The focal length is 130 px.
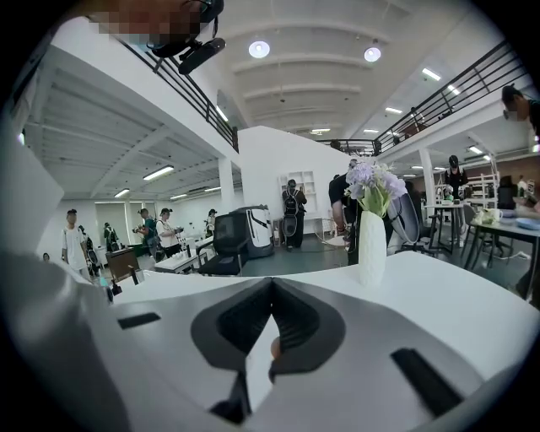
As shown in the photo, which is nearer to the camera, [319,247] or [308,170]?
[319,247]

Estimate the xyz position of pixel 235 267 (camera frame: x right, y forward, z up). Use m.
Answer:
(-0.375, 1.269, -0.553)

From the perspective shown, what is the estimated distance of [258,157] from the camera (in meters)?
3.87

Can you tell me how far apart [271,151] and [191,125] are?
2536 millimetres

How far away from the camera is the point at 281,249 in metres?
3.11

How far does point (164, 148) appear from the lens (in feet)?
7.32

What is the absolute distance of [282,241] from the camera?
11.118 feet

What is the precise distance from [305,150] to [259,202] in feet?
7.05

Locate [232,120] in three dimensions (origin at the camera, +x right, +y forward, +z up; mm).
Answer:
(-2054, 5690, 5037)

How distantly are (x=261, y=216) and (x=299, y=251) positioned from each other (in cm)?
121.4

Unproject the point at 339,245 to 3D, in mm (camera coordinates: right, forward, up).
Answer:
(854, 1455, -387)

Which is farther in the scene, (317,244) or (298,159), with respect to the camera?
(298,159)

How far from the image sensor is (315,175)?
3.60 meters

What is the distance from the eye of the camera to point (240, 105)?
14.829 feet

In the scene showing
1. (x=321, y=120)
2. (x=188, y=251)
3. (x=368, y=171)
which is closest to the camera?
(x=368, y=171)

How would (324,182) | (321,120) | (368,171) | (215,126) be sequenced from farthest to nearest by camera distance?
(321,120) → (324,182) → (215,126) → (368,171)

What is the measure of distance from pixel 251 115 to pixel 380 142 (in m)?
7.23

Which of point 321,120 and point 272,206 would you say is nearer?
point 272,206

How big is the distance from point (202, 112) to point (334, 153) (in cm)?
383.9

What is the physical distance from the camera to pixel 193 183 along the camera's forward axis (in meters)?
5.44

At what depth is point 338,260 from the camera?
2195 millimetres

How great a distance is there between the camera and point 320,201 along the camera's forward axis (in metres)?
3.59

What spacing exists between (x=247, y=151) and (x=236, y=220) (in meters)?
3.12
